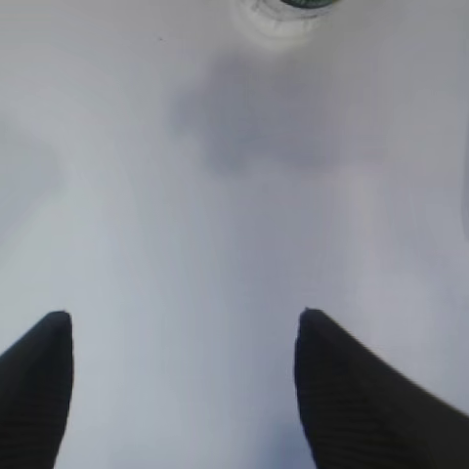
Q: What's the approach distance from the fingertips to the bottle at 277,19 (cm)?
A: Roughly 19.8 centimeters.
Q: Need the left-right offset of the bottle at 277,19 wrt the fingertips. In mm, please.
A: 54 millimeters to the right or so.
